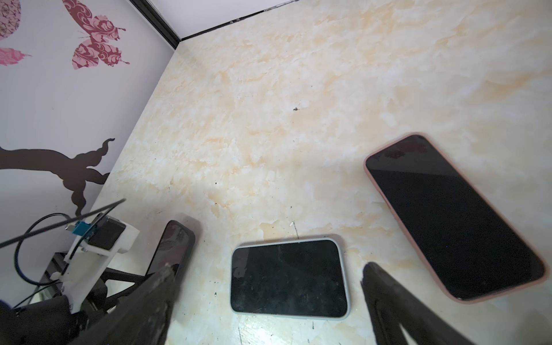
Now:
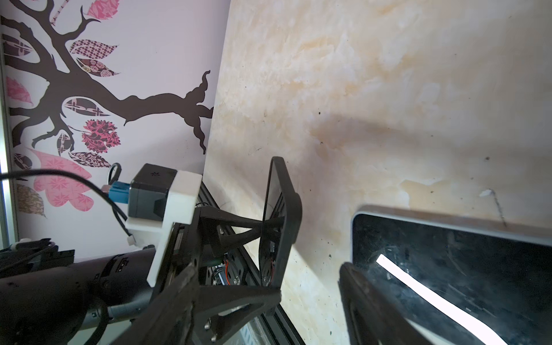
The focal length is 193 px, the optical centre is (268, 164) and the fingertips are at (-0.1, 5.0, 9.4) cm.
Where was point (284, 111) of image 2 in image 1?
[189, 181]
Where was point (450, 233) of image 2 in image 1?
[279, 246]
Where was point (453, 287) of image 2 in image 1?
[280, 278]
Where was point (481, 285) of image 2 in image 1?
[290, 271]
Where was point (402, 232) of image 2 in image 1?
[259, 253]
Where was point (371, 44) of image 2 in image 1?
[246, 148]
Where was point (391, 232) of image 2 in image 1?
[254, 256]
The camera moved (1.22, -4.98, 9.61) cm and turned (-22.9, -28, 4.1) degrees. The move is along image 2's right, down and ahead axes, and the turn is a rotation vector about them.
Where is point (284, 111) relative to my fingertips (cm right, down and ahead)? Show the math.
Match in image 1: (189, 181)
Lens distortion: small
Corrected for the turn = (189, 181) rotated by (22.9, 28, -4.1) degrees = (286, 104)
Parallax in y = 104 - 111 = -7 px, too small to triangulate
Depth by eye ≈ 30.5 cm
Right of the camera ≈ 2.5 cm
Down from the camera ≈ -7.7 cm
From the fingertips = (right, down, depth) - fingertips = (2.5, -7.7, 30.5) - (-0.1, 5.0, 9.4) = (2.6, -12.7, 21.1) cm
Is that point where the fingertips would close? no
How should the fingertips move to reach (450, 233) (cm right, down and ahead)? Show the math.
Match in image 1: (279, 246)
Lens distortion: small
Corrected for the turn = (279, 246) rotated by (22.9, 28, -4.1) degrees = (384, 164)
Parallax in y = 164 - 233 = -69 px
Pixels from centre = 164 - 164 = 0 px
Depth = (focal length × move down - pixels from centre × move ahead) / parallax = (193 × (-4.98) - 0 × 9.61) / (-69) = (-961.14 - 0) / (-69) = -961.14 / (-69) = 13.9 cm
Right of the camera ≈ 13.2 cm
Down from the camera ≈ 4.7 cm
From the fingertips = (right, down, depth) - fingertips = (13.2, 4.7, 13.9) - (-0.1, 5.0, 9.4) = (13.3, -0.3, 4.5) cm
Is that point where the fingertips would close? no
